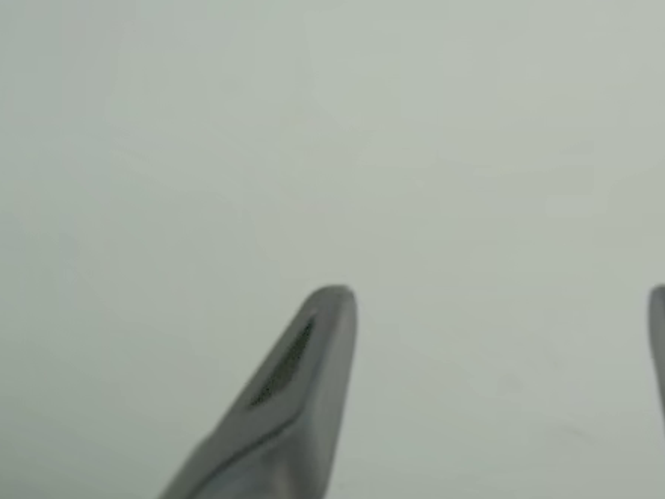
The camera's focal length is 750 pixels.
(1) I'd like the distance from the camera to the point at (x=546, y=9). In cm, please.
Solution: Approximately 47.4 centimetres.
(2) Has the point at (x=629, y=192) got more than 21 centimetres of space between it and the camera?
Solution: yep
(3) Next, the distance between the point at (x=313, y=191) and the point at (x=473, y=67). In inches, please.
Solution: It comes to 5.7 inches.
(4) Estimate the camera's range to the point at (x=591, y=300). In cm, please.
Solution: Depth: 50.8 centimetres.
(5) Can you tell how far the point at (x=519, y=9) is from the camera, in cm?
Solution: 47.8 centimetres or so.
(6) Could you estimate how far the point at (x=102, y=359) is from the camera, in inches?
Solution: Somewhere near 24.4 inches.
